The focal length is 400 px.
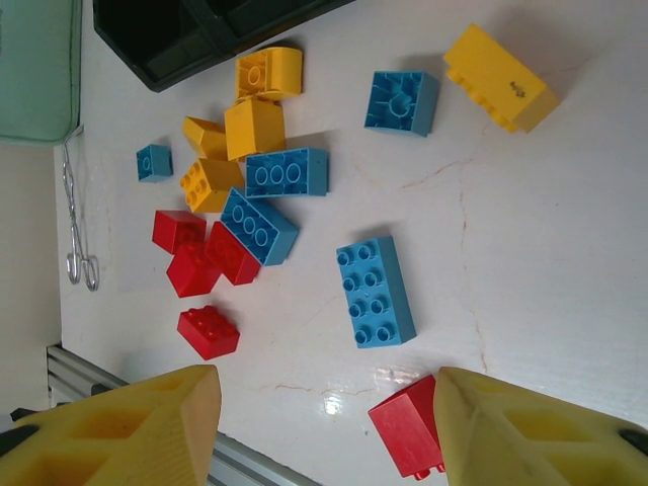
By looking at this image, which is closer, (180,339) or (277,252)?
(277,252)

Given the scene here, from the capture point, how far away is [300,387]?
305 mm

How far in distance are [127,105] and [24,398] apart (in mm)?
559

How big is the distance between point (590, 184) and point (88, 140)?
588 mm

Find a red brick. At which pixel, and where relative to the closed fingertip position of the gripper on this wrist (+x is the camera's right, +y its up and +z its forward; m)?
(410, 426), offset (0.046, -0.064, 0.117)

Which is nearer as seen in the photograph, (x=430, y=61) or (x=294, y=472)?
(x=430, y=61)

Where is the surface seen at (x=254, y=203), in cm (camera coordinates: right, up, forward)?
(-5.1, 3.0, 30.1)

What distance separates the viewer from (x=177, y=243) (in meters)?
0.357

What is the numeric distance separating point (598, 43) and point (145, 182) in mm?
423

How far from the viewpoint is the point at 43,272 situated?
0.683 metres

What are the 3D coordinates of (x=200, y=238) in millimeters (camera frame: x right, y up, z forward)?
(-114, 4, 374)

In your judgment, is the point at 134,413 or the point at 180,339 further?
the point at 180,339

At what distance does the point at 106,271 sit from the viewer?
52.5cm

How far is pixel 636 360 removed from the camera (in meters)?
0.172

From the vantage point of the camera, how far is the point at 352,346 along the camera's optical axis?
0.271 meters

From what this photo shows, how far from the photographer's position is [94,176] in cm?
53.8

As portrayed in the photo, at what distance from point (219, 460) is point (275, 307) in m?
0.181

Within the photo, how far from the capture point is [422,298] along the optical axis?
23.7 centimetres
